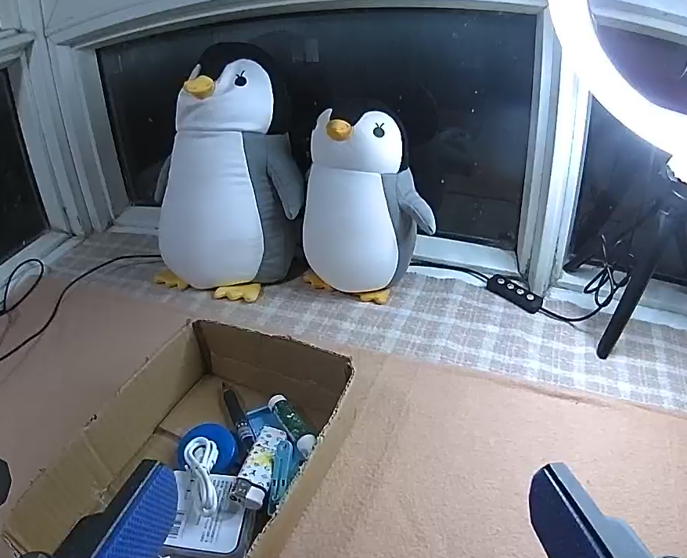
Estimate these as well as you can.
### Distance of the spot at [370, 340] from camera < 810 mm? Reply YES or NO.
YES

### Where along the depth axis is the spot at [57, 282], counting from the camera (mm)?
641 mm

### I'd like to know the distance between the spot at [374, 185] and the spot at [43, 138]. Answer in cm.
57.0 cm

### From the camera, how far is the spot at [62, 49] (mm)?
604 mm

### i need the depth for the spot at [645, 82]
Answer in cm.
40.0 cm

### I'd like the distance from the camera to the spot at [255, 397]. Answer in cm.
42.0 cm

